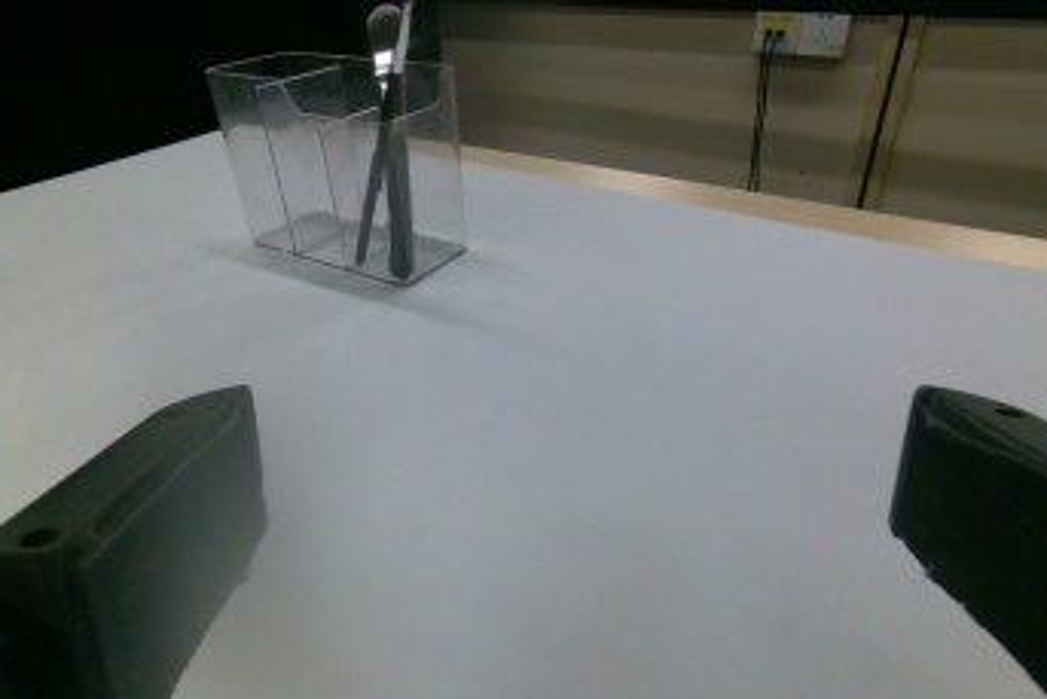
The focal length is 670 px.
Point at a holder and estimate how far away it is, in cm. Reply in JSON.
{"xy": [318, 144], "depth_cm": 32.7}
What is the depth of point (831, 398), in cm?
25.9
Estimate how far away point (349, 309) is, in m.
0.33
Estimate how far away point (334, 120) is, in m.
0.31
